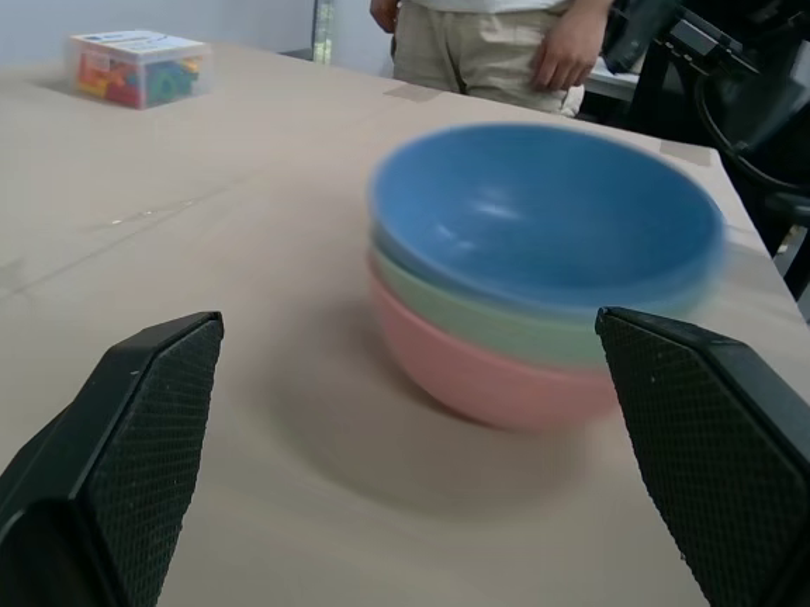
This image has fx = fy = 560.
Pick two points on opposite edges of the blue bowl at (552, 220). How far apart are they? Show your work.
Real size ~ 13.6 cm
Opposite edges: (371, 193), (723, 246)
Apparent size = sqrt((723 - 371)**2 + (246 - 193)**2) = 356 px
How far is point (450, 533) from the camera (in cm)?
19.1
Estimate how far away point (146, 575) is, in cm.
6.8
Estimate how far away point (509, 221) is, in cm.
28.4
